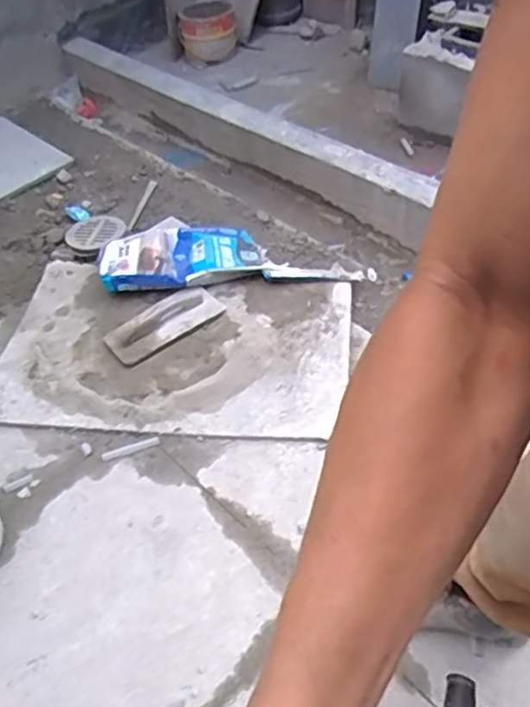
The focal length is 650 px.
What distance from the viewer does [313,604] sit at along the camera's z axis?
265mm

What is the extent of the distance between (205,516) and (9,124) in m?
1.947

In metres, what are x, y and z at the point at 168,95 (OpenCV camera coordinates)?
(-0.387, -1.028, 2.553)

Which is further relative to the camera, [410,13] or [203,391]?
[410,13]

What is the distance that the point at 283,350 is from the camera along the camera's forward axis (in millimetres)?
1593

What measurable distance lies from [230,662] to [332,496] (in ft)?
3.173

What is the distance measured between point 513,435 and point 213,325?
1396mm

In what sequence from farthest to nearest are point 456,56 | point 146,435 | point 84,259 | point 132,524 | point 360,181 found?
point 456,56 > point 360,181 > point 84,259 > point 146,435 > point 132,524

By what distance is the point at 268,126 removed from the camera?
7.719 feet

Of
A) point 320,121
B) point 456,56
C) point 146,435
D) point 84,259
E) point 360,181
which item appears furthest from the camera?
point 320,121

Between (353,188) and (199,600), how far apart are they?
1.437 m

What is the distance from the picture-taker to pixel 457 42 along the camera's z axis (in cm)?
240.3

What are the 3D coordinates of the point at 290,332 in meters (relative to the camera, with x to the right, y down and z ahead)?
(0.062, -0.054, 1.636)

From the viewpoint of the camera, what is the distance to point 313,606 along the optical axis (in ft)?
0.866

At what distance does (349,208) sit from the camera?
2.226 metres

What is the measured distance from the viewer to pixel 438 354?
0.969ft

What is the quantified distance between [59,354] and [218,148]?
1246mm

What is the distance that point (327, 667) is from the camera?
0.823 feet

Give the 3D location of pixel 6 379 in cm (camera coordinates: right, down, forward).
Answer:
(-64.6, 6.6, 157.6)

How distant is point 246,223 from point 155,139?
97.9 centimetres

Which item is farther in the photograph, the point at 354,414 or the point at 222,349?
the point at 222,349

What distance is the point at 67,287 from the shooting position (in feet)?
5.915

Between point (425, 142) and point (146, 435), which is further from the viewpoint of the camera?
point (425, 142)
